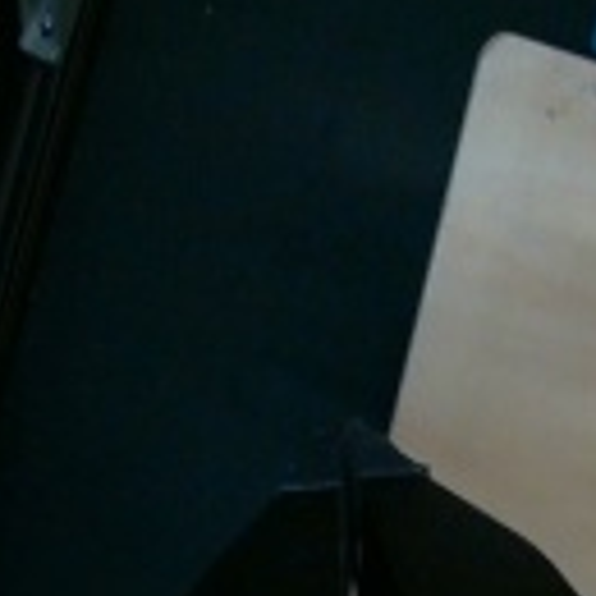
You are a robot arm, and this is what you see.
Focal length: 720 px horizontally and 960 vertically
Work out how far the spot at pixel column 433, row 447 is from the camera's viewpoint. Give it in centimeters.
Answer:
approx. 22.0 cm
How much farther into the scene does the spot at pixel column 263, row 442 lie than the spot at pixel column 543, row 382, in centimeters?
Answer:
approx. 17.0 cm
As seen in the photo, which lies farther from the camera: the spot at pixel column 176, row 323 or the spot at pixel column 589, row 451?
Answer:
the spot at pixel column 176, row 323
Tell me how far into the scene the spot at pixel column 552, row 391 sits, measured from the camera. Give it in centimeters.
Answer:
approx. 21.7 cm
